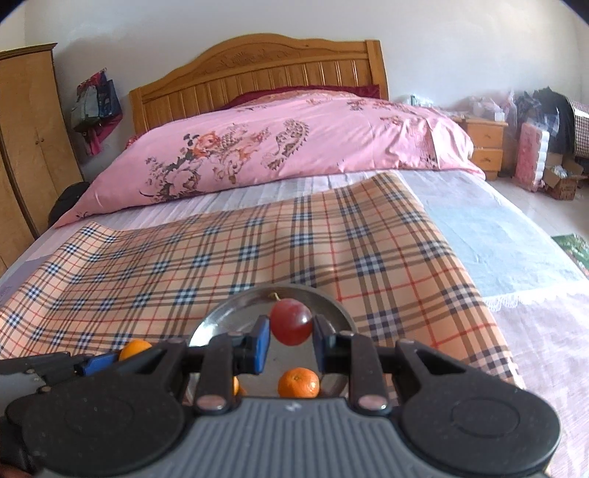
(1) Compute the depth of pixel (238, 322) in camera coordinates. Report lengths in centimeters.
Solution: ~36.1 cm
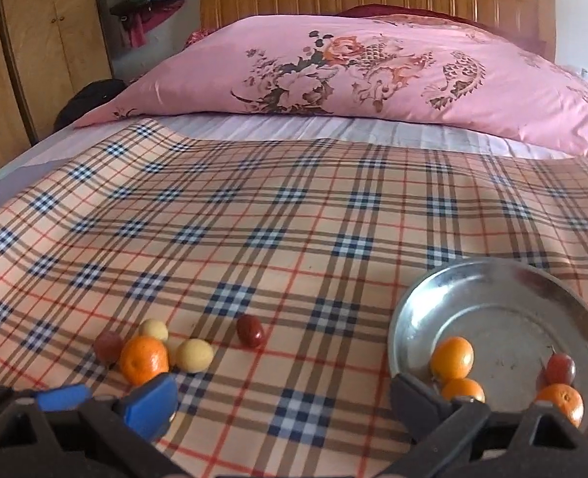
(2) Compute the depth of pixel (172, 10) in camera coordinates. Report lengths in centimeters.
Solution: ~192.7 cm
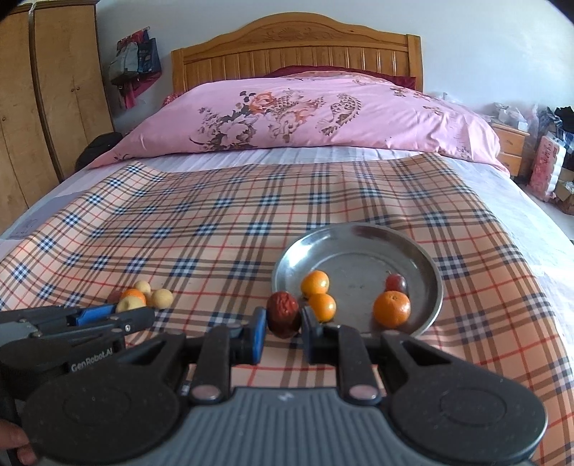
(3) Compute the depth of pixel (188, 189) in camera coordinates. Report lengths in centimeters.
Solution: ~64.3 cm
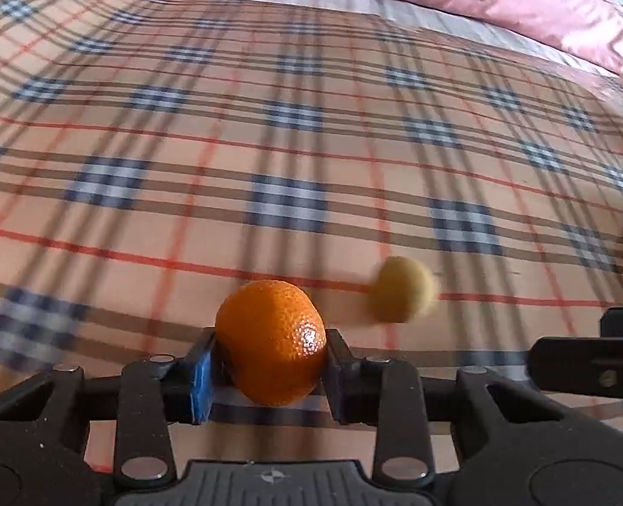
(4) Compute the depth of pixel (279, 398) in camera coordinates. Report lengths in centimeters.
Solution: ~13.1 cm
